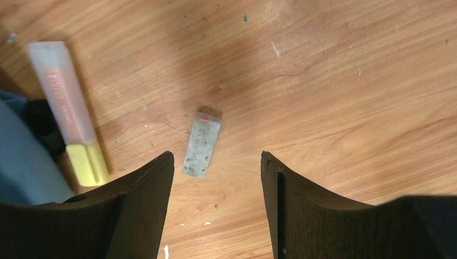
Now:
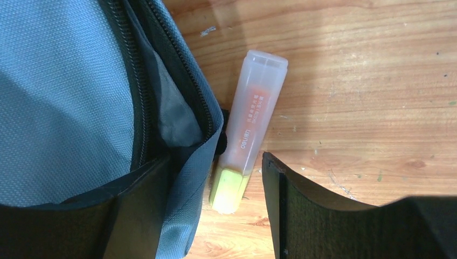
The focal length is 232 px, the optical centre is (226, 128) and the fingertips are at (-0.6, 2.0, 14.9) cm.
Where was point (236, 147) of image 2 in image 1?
[64, 123]
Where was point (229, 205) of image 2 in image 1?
[90, 177]
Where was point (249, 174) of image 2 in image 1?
[94, 143]
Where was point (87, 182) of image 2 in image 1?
out of view
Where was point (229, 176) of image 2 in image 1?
[74, 151]
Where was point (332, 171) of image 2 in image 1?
[166, 119]
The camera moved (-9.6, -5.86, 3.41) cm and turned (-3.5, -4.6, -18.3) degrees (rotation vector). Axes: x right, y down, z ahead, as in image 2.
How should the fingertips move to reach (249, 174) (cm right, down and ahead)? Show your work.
Same point in image 1: (94, 143)
Lens distortion: small
With the camera's turn undone = (94, 143) rotated by (3.5, 4.6, 18.3) degrees = (121, 91)
Parallax in x = 121 - 249 = -128 px
Pixels from centre = 121 - 226 = -105 px
Depth = (focal length * move right - pixels from centre * move ahead) / parallax = (232 * (-9.6) - (-105) * 3.41) / (-128) = (-2227.2 - (-358.05)) / (-128) = -1869.15 / (-128) = 14.6 cm
Right of the camera = (x - centre x) * depth / focal length = (249 - 226) * 14.6 / 232 = 1.4 cm
Down from the camera = (y - centre y) * depth / focal length = (174 - 128) * 14.6 / 232 = 2.9 cm
From the fingertips = (right, down, depth) - fingertips = (1.4, 2.9, 14.6) - (-0.6, 2.0, 14.9) = (2.0, 0.9, -0.3) cm
Is that point where the fingertips would close? maybe
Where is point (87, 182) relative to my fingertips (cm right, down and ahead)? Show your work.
Same point in image 1: out of view, so can't triangulate
Estimated depth ≈ 13.0 cm
Right of the camera = (x - centre x) * depth / focal length = (87 - 226) * 13.0 / 232 = -7.8 cm
Down from the camera = (y - centre y) * depth / focal length = (182 - 128) * 13.0 / 232 = 3.0 cm
From the fingertips = (right, down, depth) - fingertips = (-7.8, 3.0, 13.0) - (-0.6, 2.0, 14.9) = (-7.2, 1.0, -1.9) cm
Is that point where the fingertips would close? no
